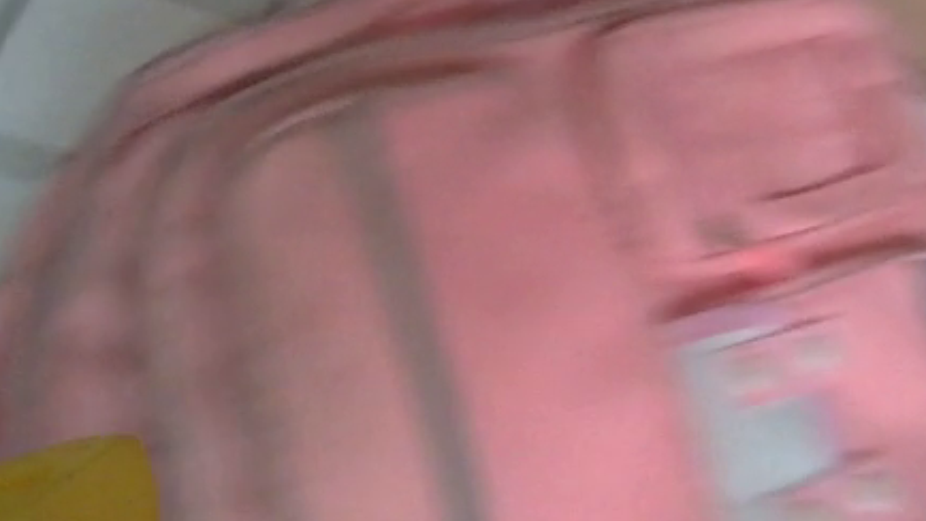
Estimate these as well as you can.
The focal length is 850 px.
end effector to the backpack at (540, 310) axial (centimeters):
18.3
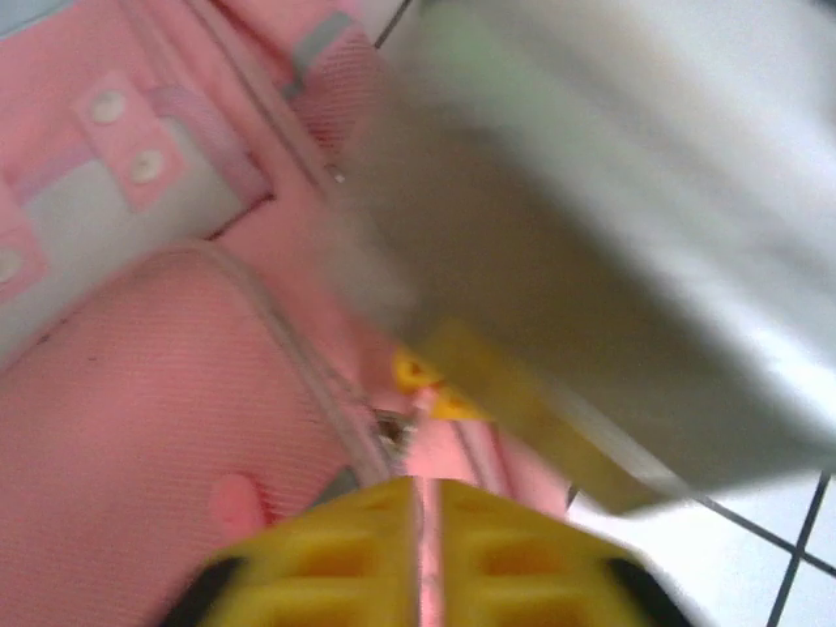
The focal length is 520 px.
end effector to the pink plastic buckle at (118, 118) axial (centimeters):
15.5
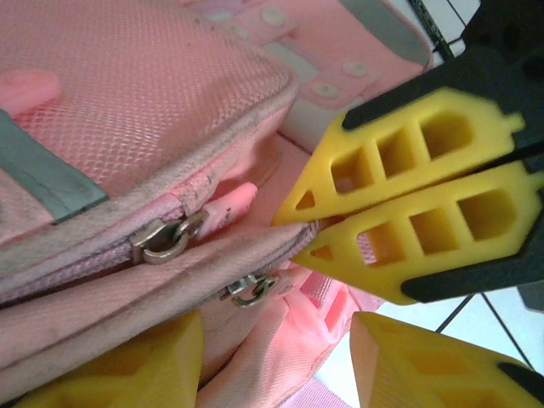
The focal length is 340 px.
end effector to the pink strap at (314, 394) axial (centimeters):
6.9
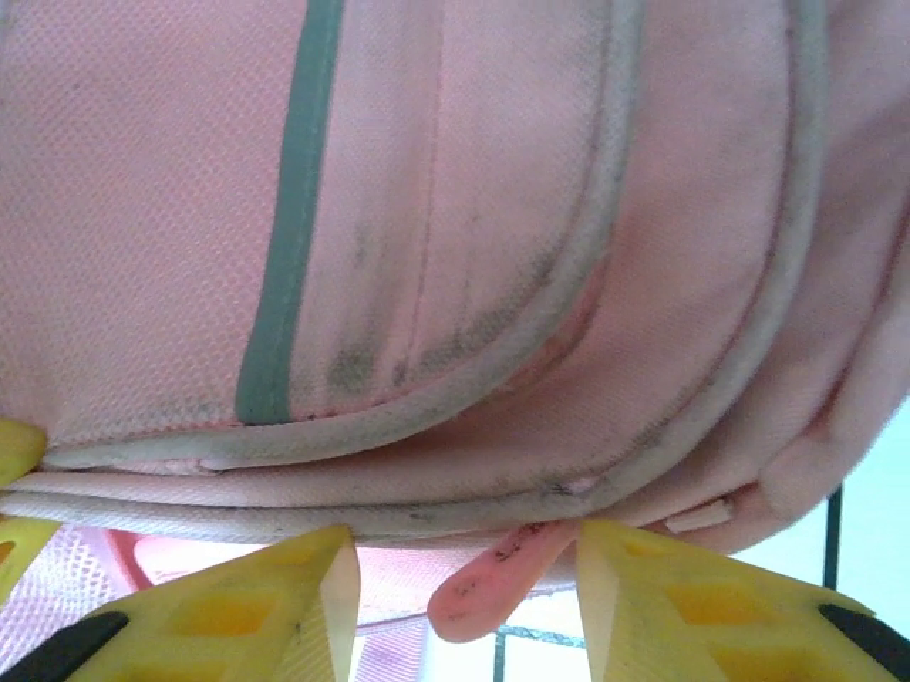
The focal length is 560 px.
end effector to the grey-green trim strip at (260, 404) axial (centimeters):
0.9
